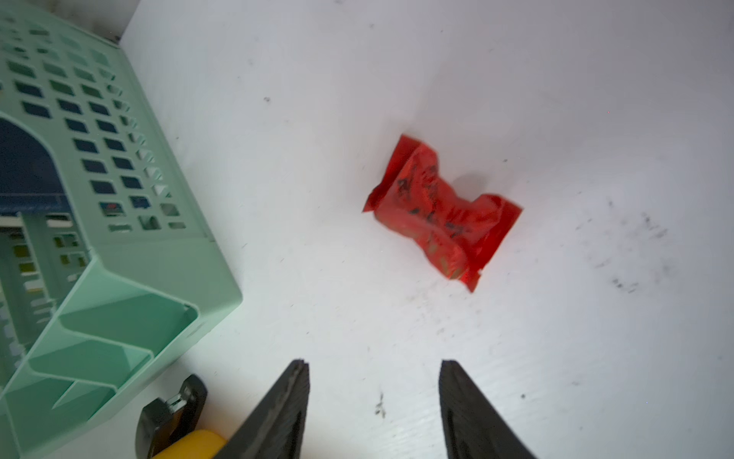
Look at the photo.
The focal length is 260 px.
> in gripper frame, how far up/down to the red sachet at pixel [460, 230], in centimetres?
up: 2.6
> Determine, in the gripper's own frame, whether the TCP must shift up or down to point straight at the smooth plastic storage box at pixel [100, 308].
down
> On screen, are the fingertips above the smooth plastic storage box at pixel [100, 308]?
no
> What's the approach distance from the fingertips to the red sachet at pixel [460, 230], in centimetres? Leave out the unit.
6.0
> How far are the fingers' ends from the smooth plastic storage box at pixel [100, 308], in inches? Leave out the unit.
10.5
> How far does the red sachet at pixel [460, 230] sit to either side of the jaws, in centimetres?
right: 4.9
